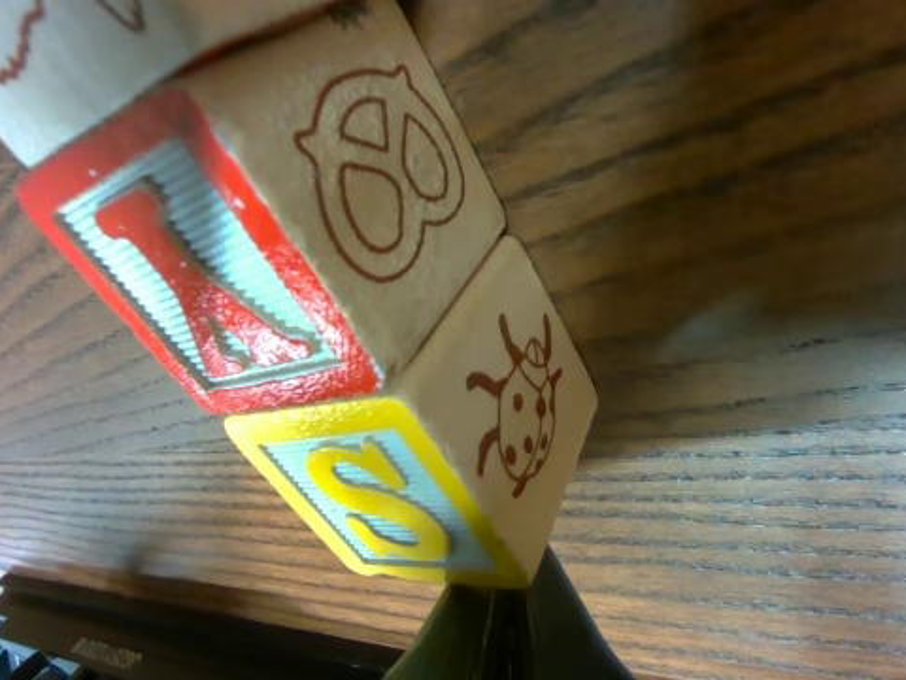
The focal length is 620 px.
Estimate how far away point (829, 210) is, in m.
0.06
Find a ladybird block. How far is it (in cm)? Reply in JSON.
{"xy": [421, 471], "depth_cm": 6.3}
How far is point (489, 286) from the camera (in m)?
0.07
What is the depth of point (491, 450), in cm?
6.6
